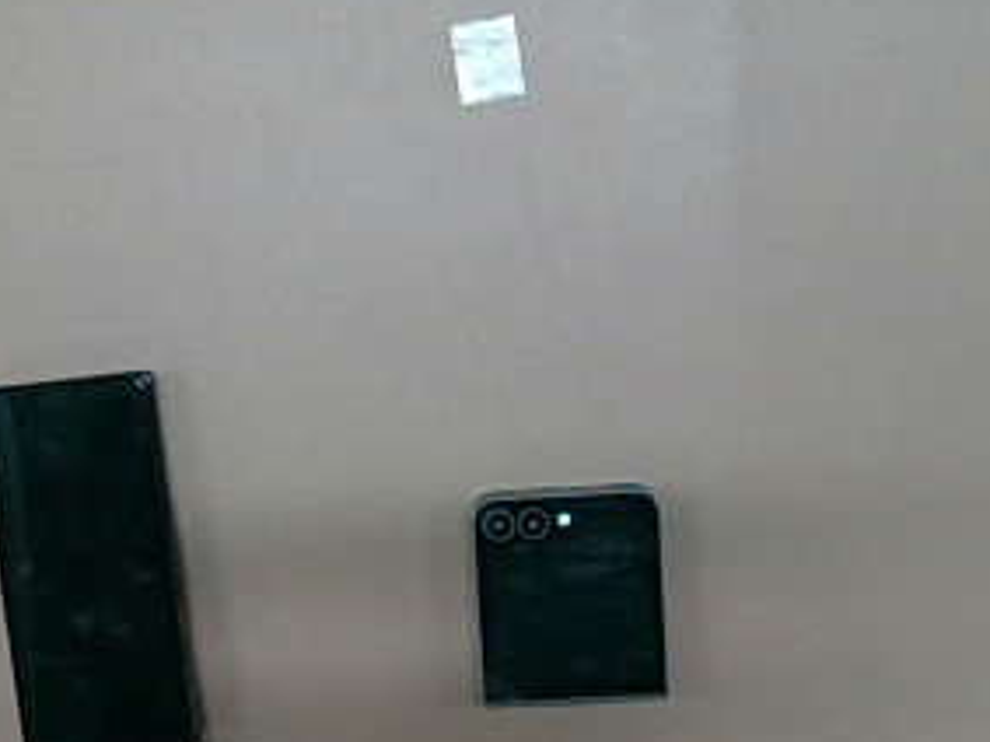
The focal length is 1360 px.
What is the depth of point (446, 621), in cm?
53.8
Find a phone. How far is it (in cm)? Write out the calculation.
Position in the image: (71, 446)
Opposite edges: (3, 587), (177, 562)
Size in the image = √((177 − 3)² + (587 − 562)²) = 176 px
Physical size ≈ 7.1 cm
Depth = focal length × physical size ÷ size in the image = 1360 × 7.1 ÷ 176 = 54.9 cm
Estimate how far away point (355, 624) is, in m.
0.541
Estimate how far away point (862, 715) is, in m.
0.533
